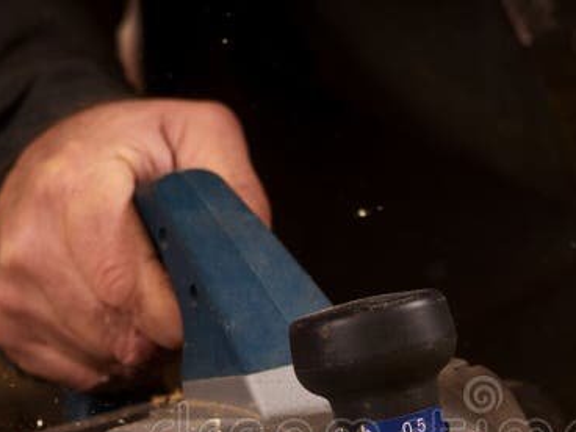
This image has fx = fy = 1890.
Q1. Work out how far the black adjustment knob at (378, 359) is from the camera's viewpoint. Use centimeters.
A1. 62.1 centimeters

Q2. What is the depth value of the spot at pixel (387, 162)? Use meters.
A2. 0.964 meters

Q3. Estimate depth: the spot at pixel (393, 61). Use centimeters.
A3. 93.6 centimeters

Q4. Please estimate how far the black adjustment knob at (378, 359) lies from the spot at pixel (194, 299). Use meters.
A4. 0.138 meters

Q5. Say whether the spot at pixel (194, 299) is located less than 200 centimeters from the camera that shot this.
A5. Yes

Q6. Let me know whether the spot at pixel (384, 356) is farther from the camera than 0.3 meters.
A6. Yes

